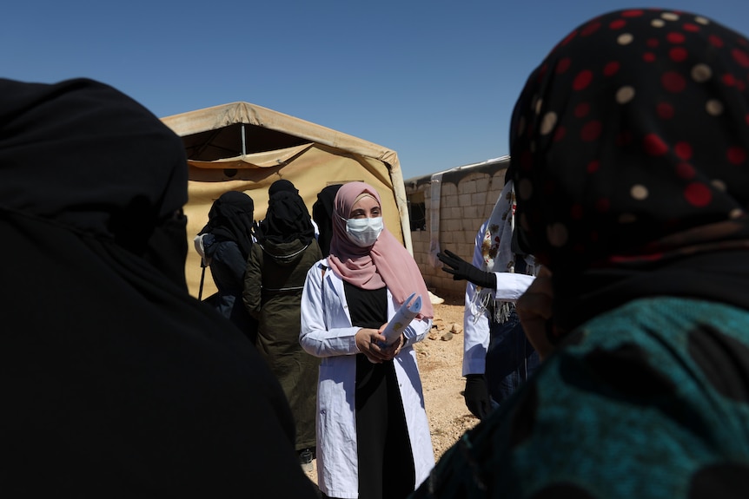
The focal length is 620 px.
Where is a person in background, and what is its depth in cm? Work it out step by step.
Location: (282, 303)
Edges: (277, 180), (301, 456)
Size in the image = √((301 - 277)² + (456 - 180)²) = 277 px
Real size ≈ 156.6 cm
Depth = focal length · real size / size in the image = 620 · 156.6 / 277 = 350.5 cm
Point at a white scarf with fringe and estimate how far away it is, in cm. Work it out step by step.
Location: (500, 255)
Edges: (494, 319), (510, 180)
Size in the image = √((510 - 494)² + (319 - 180)²) = 140 px
Real size ≈ 59.0 cm
Depth = focal length · real size / size in the image = 620 · 59.0 / 140 = 261.3 cm
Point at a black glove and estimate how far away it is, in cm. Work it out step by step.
Location: (467, 271)
Edges: (437, 255), (496, 285)
Size in the image = √((496 - 437)² + (285 - 255)²) = 66 px
Real size ≈ 26.3 cm
Depth = focal length · real size / size in the image = 620 · 26.3 / 66 = 247.1 cm
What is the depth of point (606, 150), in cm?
107.8
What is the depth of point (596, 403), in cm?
99.4
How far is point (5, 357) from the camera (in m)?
1.201
